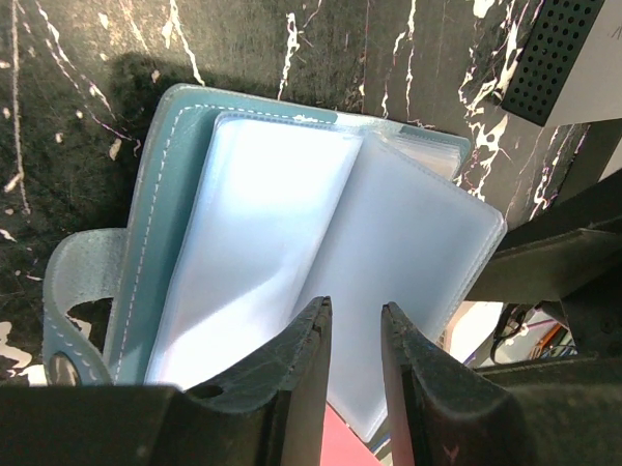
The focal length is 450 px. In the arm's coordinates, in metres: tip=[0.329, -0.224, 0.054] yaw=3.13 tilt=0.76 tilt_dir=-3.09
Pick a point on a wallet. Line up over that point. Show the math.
Wallet: at (300, 204)
Spot straight below the gripper: (302, 261)
Error right in the picture ≈ 0.002 m
Error up in the picture ≈ 0.026 m
Picture right, in the arm's axes = (cos(yaw), sin(yaw)) = (cos(3.13), sin(3.13)) = (-1.000, 0.012)
Picture up, in the arm's axes = (-sin(yaw), cos(yaw)) = (-0.012, -1.000)
Move = error right × picture right + error up × picture up = 0.002 × (-1.000, 0.012) + 0.026 × (-0.012, -1.000) = (-0.002, -0.026) m
New position = tip + move = (0.329, -0.224) + (-0.002, -0.026) = (0.327, -0.250) m
Length of the move = √((-0.002)² + (-0.026)²) = 0.026 m
Lined up to begin with (within 0.02 m)? 0.026 ≥ 0.02, so no
